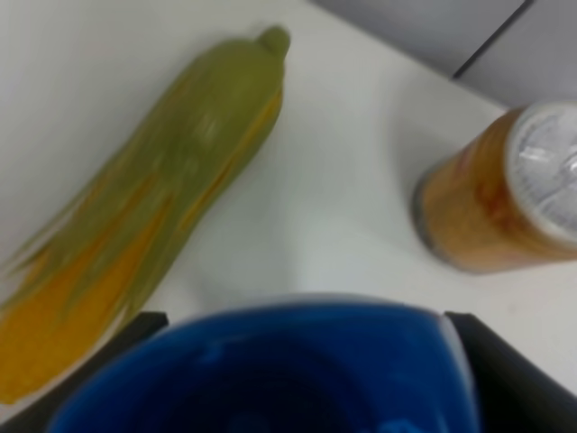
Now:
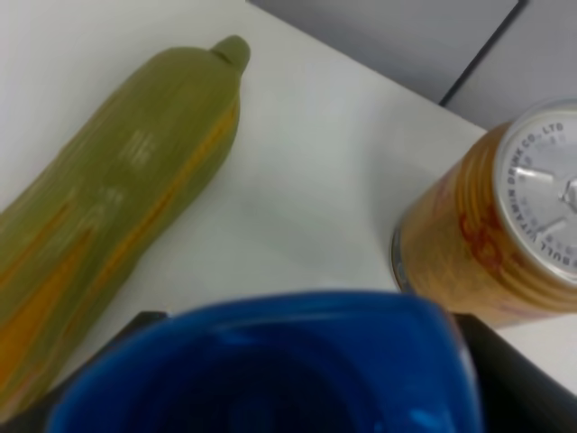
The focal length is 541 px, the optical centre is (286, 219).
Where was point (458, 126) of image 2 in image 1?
[471, 99]
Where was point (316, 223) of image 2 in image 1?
[348, 186]
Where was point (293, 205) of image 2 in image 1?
[328, 170]
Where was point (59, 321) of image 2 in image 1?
[148, 270]
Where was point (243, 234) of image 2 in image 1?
[286, 195]
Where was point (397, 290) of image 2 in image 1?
[416, 242]
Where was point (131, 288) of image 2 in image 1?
[195, 242]
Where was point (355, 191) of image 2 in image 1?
[381, 158]
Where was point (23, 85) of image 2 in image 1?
[91, 63]
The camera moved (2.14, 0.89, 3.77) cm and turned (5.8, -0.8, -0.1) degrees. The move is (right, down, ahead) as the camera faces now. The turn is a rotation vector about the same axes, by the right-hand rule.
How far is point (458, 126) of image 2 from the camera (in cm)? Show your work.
Same point in image 1: (471, 99)
Lens distortion: small
With the camera's turn undone = (471, 99) rotated by (-5.8, 0.8, 0.1) degrees = (476, 155)
Parallax in y = 155 - 126 = 29 px
Pixels from centre = 155 - 219 = -64 px
Depth = (focal length · move down - pixels from centre · move ahead) / parallax = (541 · 0.89 - (-64) · 3.77) / 29 = (481.49 - (-241.28)) / 29 = 722.77 / 29 = 24.9 cm
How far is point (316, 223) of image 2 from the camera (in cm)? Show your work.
Same point in image 1: (348, 186)
Lens distortion: small
With the camera's turn undone = (348, 186) rotated by (-5.8, 0.8, 0.1) degrees = (356, 241)
Parallax in x = 356 - 316 = 40 px
Pixels from centre = 356 - 286 = 70 px
Depth = (focal length · move right - pixels from centre · move ahead) / parallax = (541 · 2.14 - 70 · 3.77) / 40 = (1157.74 - 263.9) / 40 = 893.84 / 40 = 22.3 cm
